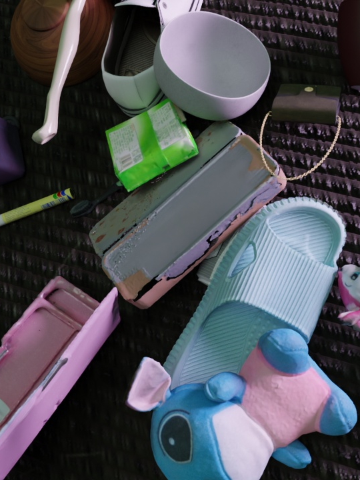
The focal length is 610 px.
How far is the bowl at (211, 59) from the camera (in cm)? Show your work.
Edge pixels: (153, 65), (270, 65)
Physical span parallel to the image plane ≈ 13.6 cm
Span in the image = 270 - 153 = 117 px
Distance from the camera = focal length * physical span / span in the image = 610 * 13.6 / 117 = 70.9 cm
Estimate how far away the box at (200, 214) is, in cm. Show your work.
Edge pixels: (107, 276), (258, 145)
Physical span parallel to the image plane ≈ 22.3 cm
Span in the image = sqrt((258 - 107)^2 + (276 - 145)^2) = 200 px
Distance from the camera = focal length * physical span / span in the image = 610 * 22.3 / 200 = 68.0 cm
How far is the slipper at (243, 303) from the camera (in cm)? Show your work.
Edge pixels: (300, 197), (204, 383)
Physical span parallel to the image plane ≈ 21.6 cm
Span in the image = sqrt((300 - 204)^2 + (383 - 197)^2) = 209 px
Distance from the camera = focal length * physical span / span in the image = 610 * 21.6 / 209 = 63.0 cm
